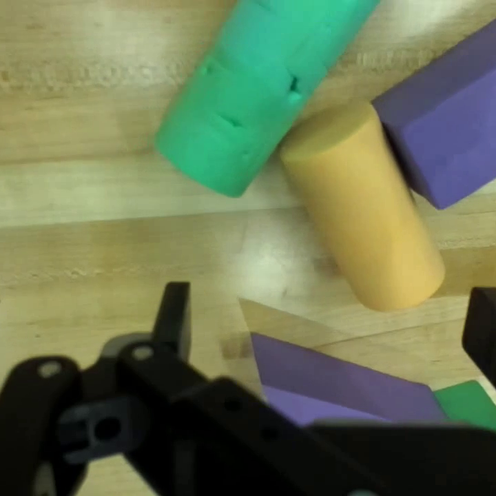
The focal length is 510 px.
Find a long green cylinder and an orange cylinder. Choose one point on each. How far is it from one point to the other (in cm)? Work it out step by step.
Long green cylinder: at (264, 89), depth ≈ 15.6 cm
Orange cylinder: at (365, 213), depth ≈ 17.5 cm
Difference across the image ≈ 5.1 cm
Depth difference = 17.5 − 15.6 = 1.9 cm
Straight-line distance = √(difference across the image² + depth difference²) = √(5.1² + 1.9²) = 5.4 cm
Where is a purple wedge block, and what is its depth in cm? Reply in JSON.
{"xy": [340, 379], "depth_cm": 23.4}
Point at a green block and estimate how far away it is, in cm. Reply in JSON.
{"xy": [474, 406], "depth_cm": 25.4}
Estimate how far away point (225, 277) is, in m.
0.227
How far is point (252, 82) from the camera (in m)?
0.154
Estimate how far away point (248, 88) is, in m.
0.155
